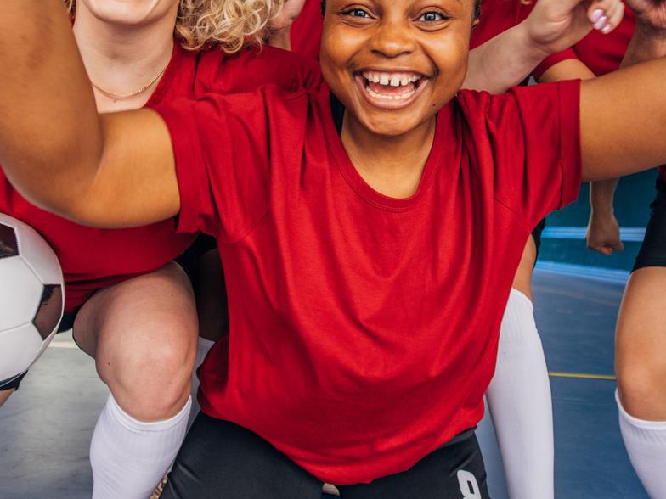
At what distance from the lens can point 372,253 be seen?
1.31m

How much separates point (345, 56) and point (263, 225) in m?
0.31

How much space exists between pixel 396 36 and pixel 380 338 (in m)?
0.49

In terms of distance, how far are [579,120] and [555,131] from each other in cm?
4

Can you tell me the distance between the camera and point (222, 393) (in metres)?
1.48

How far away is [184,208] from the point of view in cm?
124

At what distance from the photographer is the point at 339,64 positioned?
1.25 m

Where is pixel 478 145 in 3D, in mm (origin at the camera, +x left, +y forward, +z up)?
(-250, 1327, 181)

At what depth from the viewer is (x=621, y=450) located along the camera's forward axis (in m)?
2.71

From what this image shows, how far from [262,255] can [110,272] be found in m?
0.53

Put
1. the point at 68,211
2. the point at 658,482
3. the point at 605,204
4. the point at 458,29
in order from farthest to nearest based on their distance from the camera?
the point at 605,204, the point at 658,482, the point at 458,29, the point at 68,211

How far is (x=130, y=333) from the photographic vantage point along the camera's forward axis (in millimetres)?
1587

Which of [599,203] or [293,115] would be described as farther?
[599,203]

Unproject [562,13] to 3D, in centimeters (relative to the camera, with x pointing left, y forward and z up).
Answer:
(-40, 133, 42)

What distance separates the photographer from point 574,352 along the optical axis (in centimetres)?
485

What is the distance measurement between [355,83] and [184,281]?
0.73m

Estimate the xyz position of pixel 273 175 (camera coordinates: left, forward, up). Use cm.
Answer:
(10, 128, 13)

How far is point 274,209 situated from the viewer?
4.20ft

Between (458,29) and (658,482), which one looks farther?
(658,482)

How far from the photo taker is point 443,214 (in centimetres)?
133

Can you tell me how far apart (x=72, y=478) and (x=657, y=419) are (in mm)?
1488

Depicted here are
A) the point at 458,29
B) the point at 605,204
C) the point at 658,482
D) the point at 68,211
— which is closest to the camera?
the point at 68,211

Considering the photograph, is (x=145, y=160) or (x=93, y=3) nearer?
(x=145, y=160)
